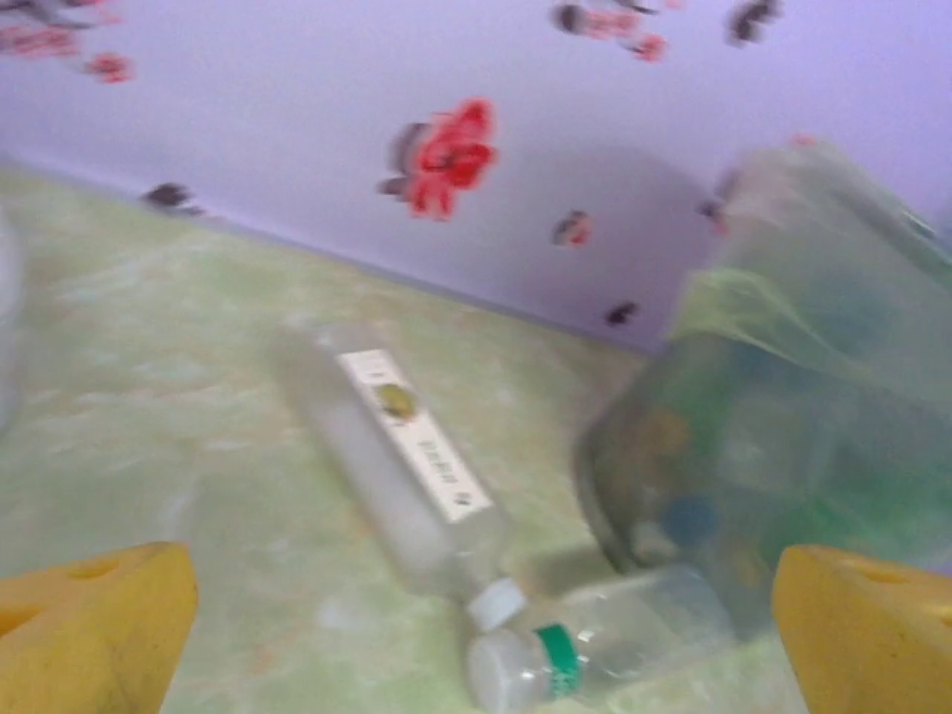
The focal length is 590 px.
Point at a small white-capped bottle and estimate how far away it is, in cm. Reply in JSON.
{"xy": [444, 528], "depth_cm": 31.0}
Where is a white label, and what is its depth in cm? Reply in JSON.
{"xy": [451, 484], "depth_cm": 32.9}
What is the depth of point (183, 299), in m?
0.40
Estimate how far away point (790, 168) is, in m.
0.34
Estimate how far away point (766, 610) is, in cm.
38.6
